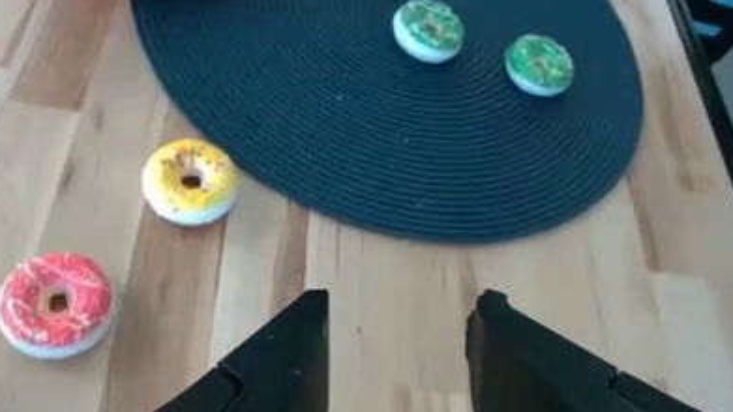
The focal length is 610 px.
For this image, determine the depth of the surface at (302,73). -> 38.9 centimeters
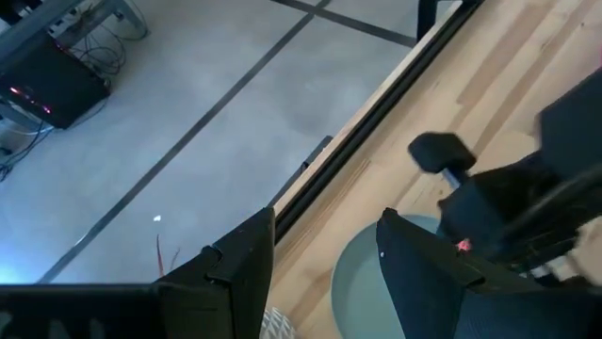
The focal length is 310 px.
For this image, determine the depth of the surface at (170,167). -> 177.0 centimeters
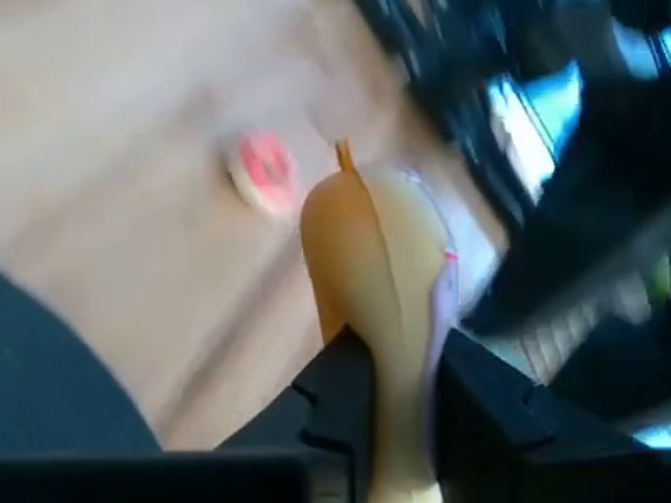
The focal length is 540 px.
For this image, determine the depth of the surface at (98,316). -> 24.3 centimeters
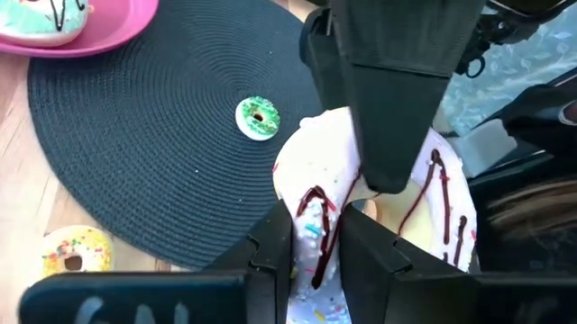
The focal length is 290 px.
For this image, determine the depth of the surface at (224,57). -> 34.7 centimeters
